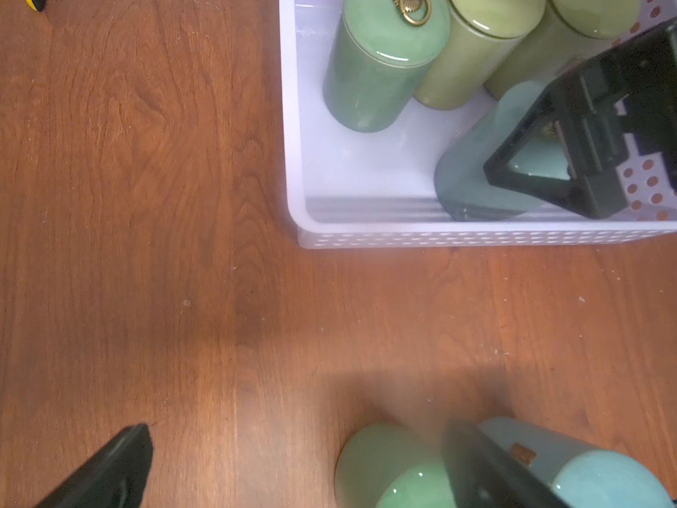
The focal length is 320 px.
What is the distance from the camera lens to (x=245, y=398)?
0.241 m

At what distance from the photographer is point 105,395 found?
0.712 ft

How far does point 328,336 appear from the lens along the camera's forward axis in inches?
10.46

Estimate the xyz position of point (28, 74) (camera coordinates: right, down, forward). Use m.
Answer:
(-0.272, -0.148, 0.244)

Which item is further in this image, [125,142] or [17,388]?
[125,142]

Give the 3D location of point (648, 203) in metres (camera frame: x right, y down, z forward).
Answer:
(0.282, -0.044, 0.330)

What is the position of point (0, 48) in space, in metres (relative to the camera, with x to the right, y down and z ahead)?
(-0.298, -0.170, 0.242)

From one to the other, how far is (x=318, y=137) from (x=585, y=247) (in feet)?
0.908

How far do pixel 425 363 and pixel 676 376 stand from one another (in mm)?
244

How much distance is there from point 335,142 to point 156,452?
0.279 meters

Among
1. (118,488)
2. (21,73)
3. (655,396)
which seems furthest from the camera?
(655,396)

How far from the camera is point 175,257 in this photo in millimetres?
247

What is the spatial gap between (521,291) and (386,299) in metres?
0.130

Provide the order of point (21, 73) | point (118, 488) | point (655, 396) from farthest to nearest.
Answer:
1. point (655, 396)
2. point (21, 73)
3. point (118, 488)

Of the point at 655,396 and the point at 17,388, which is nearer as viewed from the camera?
the point at 17,388

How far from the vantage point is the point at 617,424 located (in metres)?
0.312

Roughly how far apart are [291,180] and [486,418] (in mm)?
246

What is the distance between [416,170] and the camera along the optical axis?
311mm

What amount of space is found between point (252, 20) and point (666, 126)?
319 millimetres

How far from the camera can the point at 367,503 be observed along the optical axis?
181 mm

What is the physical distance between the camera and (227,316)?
24.9cm

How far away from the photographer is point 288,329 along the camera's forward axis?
25.9 centimetres

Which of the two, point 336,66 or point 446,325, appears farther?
point 446,325
